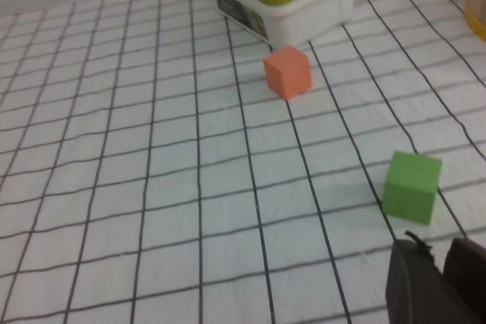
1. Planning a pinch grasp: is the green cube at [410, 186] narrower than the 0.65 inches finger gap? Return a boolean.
False
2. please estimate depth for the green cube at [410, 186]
The range from the camera to the green cube at [410, 186] is 11.6 inches.
